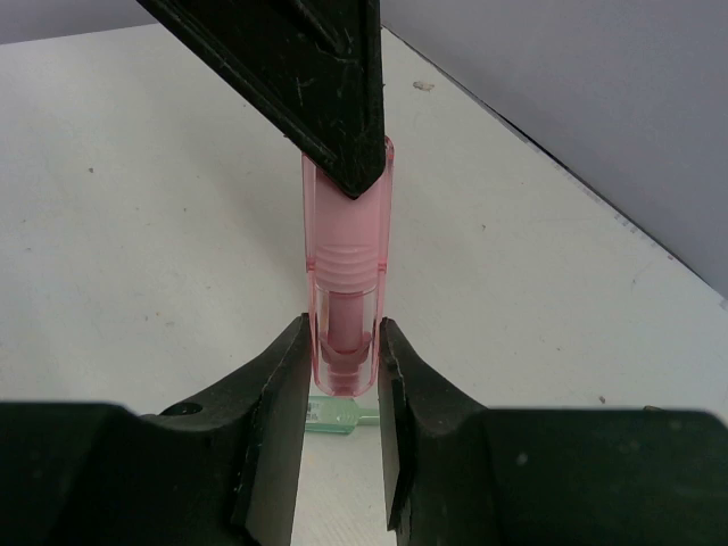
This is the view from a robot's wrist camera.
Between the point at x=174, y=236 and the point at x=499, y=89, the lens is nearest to the point at x=174, y=236.
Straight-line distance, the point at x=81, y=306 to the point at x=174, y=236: 9.8 centimeters.
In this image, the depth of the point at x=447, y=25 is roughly 67.2 centimeters.
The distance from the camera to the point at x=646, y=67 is 48.8 centimeters.
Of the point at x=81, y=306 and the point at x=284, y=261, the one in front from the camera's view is the point at x=81, y=306.
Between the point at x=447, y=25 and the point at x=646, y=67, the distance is 30.3 centimeters.
